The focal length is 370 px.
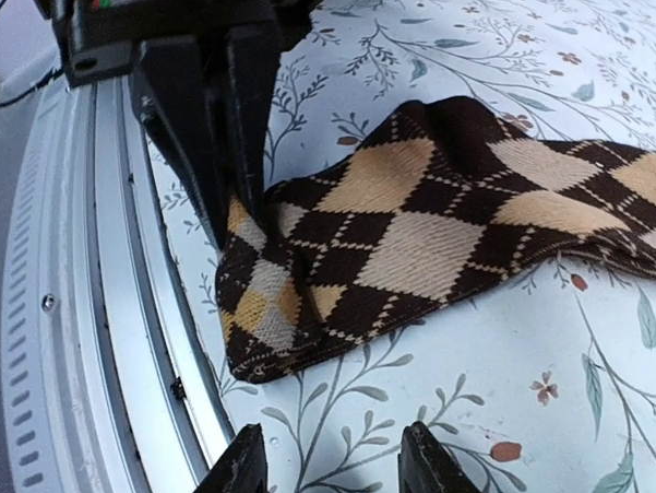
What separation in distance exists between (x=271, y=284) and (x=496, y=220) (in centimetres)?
8.2

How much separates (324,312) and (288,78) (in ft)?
0.537

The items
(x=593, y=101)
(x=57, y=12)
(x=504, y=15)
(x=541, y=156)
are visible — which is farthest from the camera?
(x=504, y=15)

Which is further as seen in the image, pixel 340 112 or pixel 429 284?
pixel 340 112

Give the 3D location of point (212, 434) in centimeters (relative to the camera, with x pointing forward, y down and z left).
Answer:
(11.8, 6.8, 4.2)

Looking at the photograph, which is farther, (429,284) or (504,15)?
(504,15)

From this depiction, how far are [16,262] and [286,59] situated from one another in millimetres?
231

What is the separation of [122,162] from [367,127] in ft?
0.515

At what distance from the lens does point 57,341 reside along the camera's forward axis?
0.486ft

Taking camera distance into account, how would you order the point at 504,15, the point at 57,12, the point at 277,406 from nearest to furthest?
the point at 57,12
the point at 277,406
the point at 504,15

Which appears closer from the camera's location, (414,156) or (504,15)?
(414,156)

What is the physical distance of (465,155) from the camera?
14.4cm

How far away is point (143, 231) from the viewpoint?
176mm

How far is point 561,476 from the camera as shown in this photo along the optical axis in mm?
89

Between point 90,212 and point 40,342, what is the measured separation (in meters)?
0.083

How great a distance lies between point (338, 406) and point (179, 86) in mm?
115

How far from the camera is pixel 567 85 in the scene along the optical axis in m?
0.181

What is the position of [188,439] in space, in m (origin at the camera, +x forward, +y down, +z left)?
(0.120, 0.072, 0.052)

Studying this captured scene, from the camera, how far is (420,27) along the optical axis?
23.5 centimetres

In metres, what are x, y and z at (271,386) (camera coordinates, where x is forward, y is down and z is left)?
(0.125, 0.050, 0.020)

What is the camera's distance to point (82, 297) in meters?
0.160

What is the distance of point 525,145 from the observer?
144mm

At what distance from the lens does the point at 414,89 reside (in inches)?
7.71
